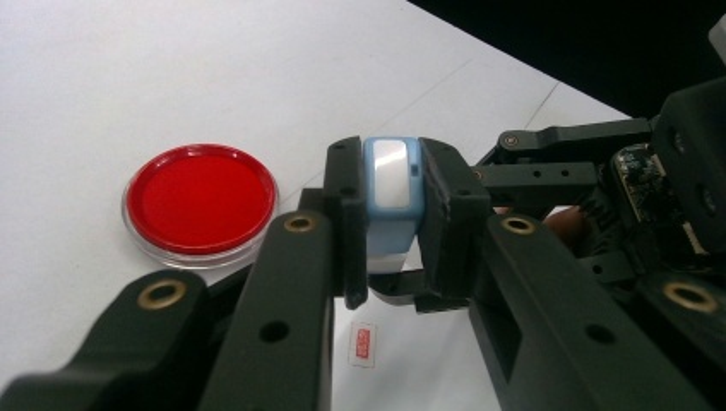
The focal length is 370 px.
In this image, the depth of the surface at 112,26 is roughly 11.6 inches.
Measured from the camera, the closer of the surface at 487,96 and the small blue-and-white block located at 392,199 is the small blue-and-white block located at 392,199.
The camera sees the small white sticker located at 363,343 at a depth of 7.3 inches.
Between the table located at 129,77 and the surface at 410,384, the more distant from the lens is the table located at 129,77.
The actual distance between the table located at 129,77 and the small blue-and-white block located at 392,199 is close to 10.2 inches.
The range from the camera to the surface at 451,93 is 14.1 inches.
